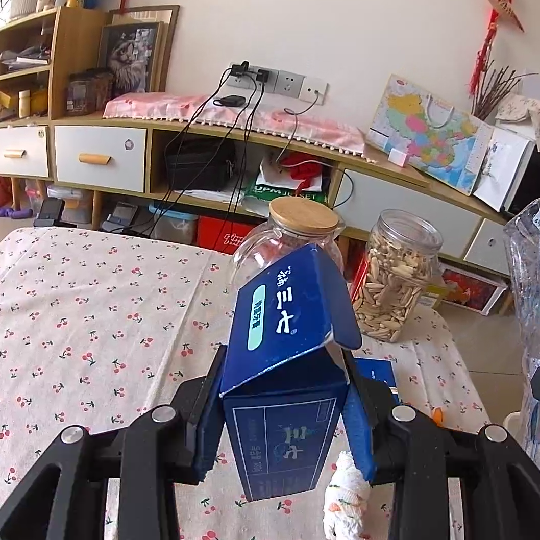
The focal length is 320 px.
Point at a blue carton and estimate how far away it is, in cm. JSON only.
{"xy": [283, 387], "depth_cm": 8.6}
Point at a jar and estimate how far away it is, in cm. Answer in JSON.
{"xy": [399, 268], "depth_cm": 34.7}
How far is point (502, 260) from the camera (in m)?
0.920
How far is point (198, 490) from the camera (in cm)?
20.9
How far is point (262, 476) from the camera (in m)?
0.120
